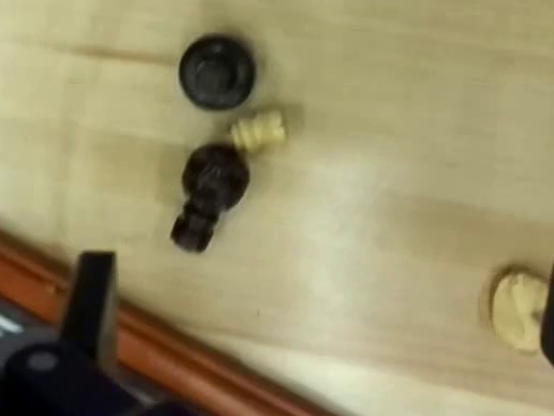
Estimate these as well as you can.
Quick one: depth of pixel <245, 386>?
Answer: In this image, the depth of pixel <245, 386> is roughly 32.7cm.
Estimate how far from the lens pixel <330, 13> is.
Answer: From the viewpoint of this photo, pixel <330, 13> is 30.9cm away.
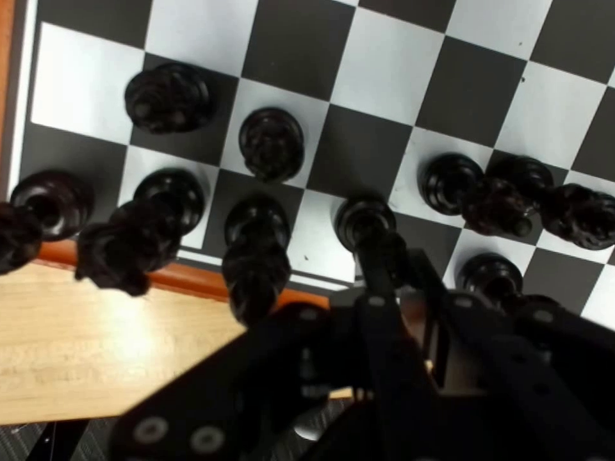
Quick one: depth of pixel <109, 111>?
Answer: In this image, the depth of pixel <109, 111> is roughly 19.7cm.
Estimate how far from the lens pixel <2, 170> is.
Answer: From the viewpoint of this photo, pixel <2, 170> is 20.3cm away.
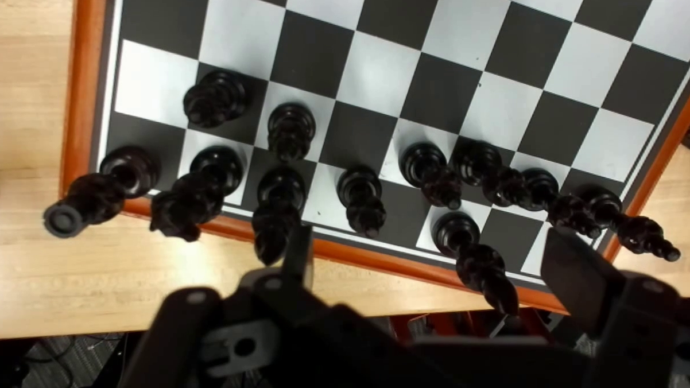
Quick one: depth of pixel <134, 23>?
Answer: In this image, the depth of pixel <134, 23> is roughly 22.6cm.
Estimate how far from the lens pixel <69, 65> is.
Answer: From the viewpoint of this photo, pixel <69, 65> is 23.6cm away.
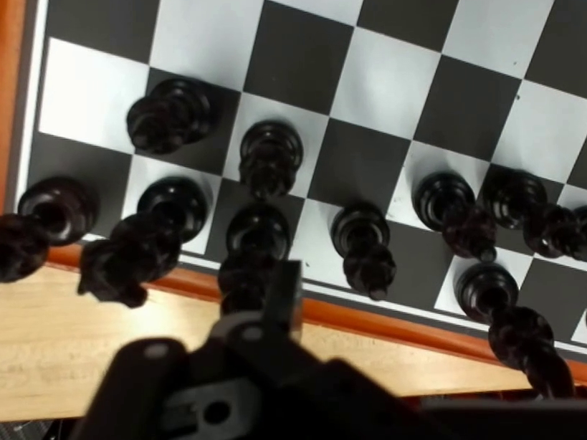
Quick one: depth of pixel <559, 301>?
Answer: In this image, the depth of pixel <559, 301> is roughly 25.7cm.
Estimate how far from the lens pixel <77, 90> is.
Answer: From the viewpoint of this photo, pixel <77, 90> is 23.4cm away.
